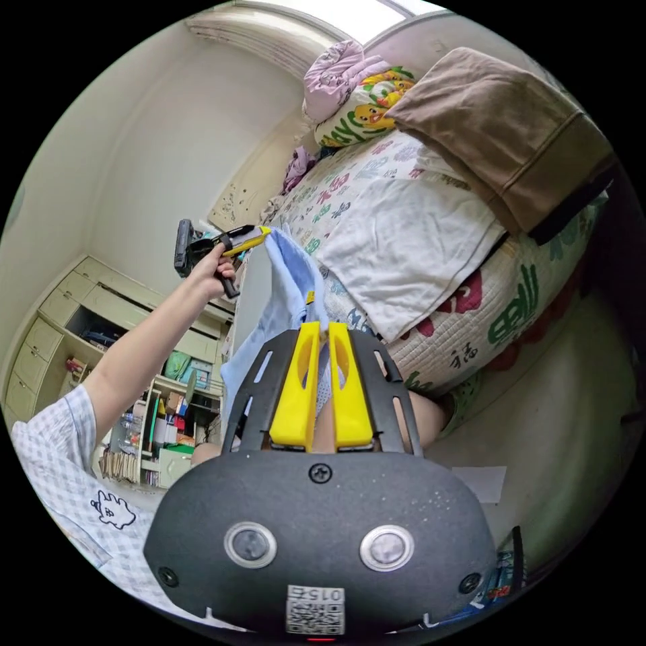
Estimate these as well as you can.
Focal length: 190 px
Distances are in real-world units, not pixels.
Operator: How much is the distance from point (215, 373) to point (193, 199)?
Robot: approx. 2.74 m
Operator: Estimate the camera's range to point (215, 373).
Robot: approx. 2.77 m
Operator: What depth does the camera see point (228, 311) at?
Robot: approx. 2.70 m
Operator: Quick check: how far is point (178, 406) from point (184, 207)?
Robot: approx. 2.88 m
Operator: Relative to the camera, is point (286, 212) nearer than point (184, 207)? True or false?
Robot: true
